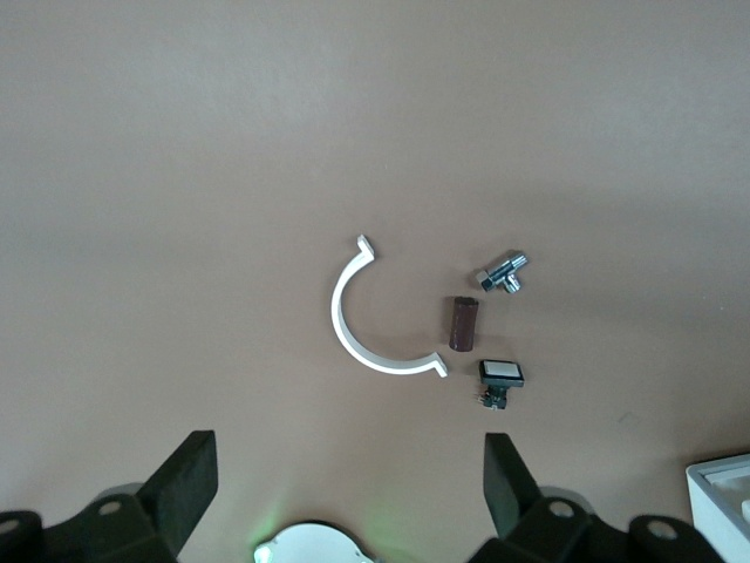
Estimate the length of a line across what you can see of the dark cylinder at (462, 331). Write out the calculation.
Real size ≈ 6.6 cm
Opposite edges: (460, 351), (467, 296)
Apparent size = √((467 - 460)² + (351 - 296)²) = 55 px
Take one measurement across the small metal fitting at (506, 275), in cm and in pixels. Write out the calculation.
Real size ≈ 5.8 cm
Opposite edges: (485, 290), (528, 260)
Apparent size = √((528 - 485)² + (290 - 260)²) = 52 px
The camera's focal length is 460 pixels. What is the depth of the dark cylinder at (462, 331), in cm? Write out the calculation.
Distance from the camera = focal length · real size / apparent size = 460 · 6.6 / 55 = 55.2 cm
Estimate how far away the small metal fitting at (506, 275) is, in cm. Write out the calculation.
Distance from the camera = focal length · real size / apparent size = 460 · 5.8 / 52 = 51.3 cm
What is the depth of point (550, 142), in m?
0.487
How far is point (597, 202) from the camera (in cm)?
50.4
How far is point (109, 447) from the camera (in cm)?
66.3
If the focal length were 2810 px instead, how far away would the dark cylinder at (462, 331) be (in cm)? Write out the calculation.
Distance from the camera = focal length · real size / apparent size = 2810 · 6.6 / 55 = 337.2 cm
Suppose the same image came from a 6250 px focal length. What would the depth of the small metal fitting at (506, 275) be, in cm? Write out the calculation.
Distance from the camera = focal length · real size / apparent size = 6250 · 5.8 / 52 = 697.1 cm
